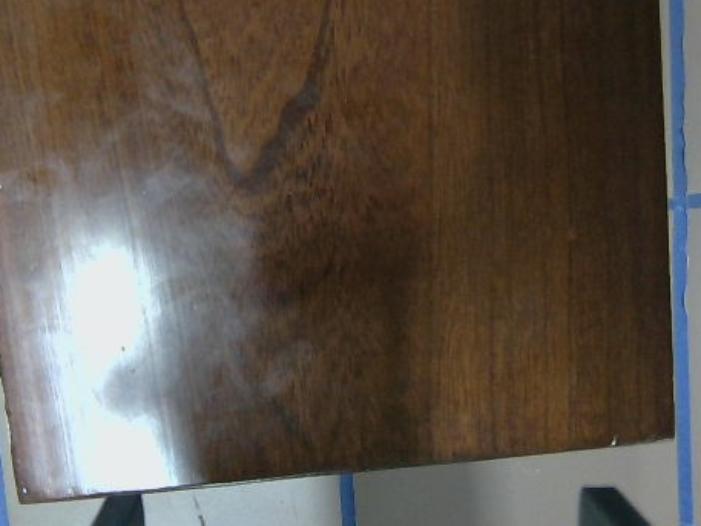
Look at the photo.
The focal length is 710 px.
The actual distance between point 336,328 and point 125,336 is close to 3.2 inches.
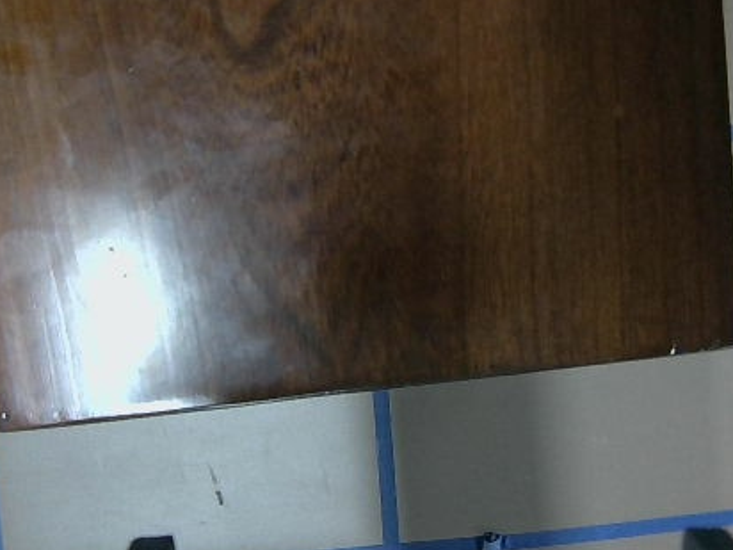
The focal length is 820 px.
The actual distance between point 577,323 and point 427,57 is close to 4.0 inches.
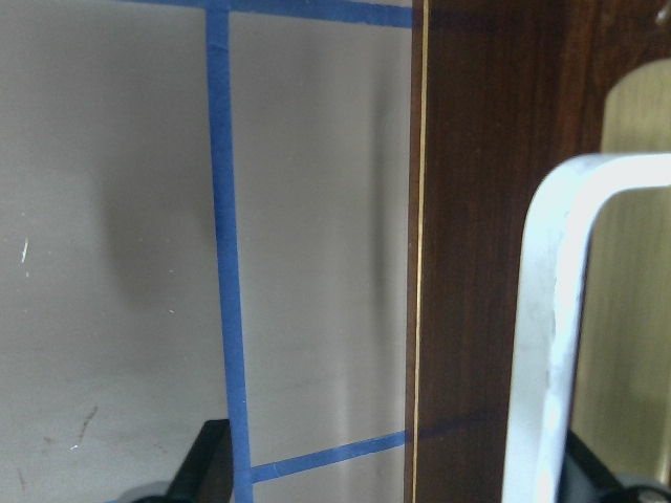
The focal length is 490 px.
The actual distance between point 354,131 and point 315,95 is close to 1.1 inches.
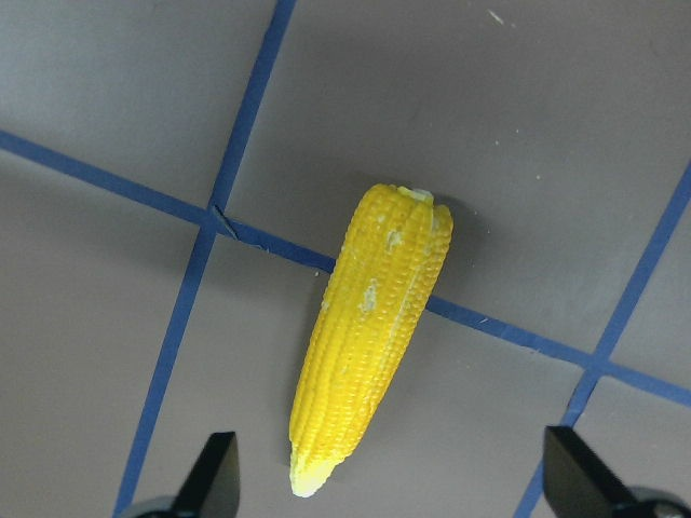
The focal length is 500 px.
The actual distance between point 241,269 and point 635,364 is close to 9.3 inches.
